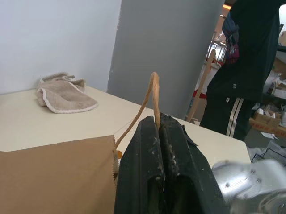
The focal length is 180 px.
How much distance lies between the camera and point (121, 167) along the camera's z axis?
6.3 centimetres

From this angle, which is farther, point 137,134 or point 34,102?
point 34,102

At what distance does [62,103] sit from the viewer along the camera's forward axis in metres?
0.59

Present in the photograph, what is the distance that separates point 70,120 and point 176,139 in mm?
500

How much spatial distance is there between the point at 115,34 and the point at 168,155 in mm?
1145

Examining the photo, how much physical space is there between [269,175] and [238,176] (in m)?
0.03

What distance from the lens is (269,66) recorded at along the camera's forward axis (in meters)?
0.84

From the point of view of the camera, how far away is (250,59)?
2.728 ft

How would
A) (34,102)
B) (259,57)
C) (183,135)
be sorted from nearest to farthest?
(183,135)
(34,102)
(259,57)

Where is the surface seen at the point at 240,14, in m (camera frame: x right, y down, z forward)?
(0.451, -0.441, 0.812)

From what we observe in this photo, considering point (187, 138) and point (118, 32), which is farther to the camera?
point (118, 32)

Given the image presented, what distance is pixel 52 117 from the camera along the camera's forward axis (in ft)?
1.67

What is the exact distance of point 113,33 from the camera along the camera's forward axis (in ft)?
3.47

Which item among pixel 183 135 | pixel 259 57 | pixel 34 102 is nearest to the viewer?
pixel 183 135

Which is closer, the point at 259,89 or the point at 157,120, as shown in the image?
the point at 157,120

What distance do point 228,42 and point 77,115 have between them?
782 mm

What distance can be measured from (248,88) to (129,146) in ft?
3.06

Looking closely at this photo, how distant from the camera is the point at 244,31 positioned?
81.3 centimetres

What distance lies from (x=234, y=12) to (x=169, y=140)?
0.98m

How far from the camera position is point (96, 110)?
609mm

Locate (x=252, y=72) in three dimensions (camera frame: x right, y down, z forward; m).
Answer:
(0.518, -0.169, 0.832)

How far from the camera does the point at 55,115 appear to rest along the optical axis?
523 millimetres

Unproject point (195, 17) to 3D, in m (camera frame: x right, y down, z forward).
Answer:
(0.258, -0.455, 0.879)
